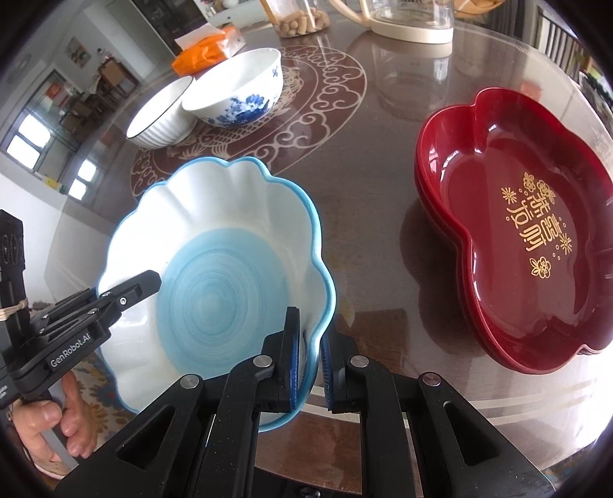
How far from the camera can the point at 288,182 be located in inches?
4.39

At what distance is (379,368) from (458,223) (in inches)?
2.56

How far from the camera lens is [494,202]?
10.7 cm

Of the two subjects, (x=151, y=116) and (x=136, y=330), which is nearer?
(x=136, y=330)

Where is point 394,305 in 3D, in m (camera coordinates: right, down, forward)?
(0.053, 0.031, 0.130)

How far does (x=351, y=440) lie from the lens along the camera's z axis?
0.109 m

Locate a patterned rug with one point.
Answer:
(95, 387)

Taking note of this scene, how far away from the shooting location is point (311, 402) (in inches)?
4.90

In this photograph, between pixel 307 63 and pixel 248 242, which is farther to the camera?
pixel 307 63

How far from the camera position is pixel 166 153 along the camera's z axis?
0.851 ft

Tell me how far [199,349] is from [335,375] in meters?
0.113

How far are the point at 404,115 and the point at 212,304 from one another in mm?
220

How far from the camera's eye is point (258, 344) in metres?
0.135

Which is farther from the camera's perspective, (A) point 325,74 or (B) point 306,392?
(A) point 325,74

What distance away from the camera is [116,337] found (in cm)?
12.7

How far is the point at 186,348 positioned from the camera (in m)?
0.146

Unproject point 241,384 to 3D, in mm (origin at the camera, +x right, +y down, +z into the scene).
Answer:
(-19, 41, 64)

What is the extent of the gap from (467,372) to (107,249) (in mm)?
396
